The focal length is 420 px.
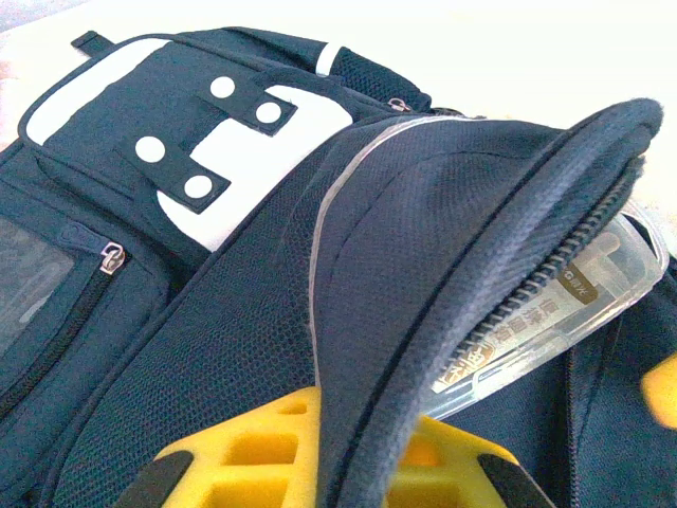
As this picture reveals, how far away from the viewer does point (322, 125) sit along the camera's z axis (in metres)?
0.229

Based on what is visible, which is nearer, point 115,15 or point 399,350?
point 399,350

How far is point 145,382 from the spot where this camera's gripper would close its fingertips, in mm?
77

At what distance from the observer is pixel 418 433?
71mm

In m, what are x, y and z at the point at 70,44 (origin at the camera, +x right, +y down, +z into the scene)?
(-0.251, -0.204, 0.395)

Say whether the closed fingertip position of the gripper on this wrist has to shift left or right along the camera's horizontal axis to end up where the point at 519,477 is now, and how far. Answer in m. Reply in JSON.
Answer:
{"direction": "right", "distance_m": 0.026}

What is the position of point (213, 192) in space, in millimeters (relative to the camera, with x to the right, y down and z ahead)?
(-60, -33, 211)

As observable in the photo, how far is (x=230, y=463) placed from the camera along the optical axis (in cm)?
6.4

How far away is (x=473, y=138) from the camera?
105 mm

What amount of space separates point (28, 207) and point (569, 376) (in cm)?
29.3

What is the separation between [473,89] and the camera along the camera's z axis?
366 mm

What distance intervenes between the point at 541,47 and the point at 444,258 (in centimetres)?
41.0

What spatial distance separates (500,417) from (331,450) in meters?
0.142

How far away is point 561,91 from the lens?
0.364 m

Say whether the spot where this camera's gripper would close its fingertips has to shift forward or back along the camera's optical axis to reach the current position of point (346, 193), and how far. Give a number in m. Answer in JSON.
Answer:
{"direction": "forward", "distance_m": 0.031}

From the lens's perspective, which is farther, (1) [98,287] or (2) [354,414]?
(1) [98,287]

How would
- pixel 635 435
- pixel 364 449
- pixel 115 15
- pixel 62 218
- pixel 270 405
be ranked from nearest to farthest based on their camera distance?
pixel 364 449, pixel 270 405, pixel 635 435, pixel 62 218, pixel 115 15

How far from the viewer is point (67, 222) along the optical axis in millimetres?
219

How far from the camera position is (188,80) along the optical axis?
9.96 inches

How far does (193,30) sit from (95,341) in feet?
1.112

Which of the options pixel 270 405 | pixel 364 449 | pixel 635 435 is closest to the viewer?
pixel 364 449

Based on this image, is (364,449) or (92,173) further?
(92,173)

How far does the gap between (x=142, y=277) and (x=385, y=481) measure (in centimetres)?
17.0

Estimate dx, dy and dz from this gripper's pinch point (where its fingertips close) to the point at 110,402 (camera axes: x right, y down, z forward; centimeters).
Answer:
(-7.4, 1.4, 4.2)

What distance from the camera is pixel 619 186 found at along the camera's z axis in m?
0.077

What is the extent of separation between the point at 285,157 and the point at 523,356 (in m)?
0.147

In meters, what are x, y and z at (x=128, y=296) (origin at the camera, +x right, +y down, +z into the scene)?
(-0.094, 0.018, 0.193)
